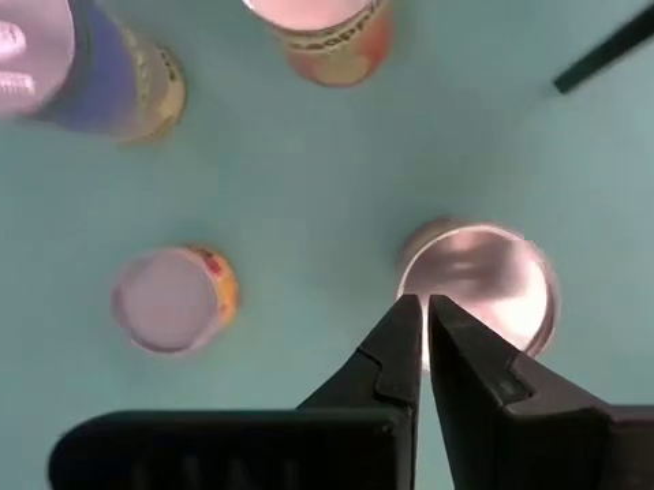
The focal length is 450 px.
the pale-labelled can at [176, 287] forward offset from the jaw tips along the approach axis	13 centimeters
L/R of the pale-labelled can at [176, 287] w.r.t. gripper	left
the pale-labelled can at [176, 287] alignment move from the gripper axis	left by 13 centimeters, down by 6 centimeters
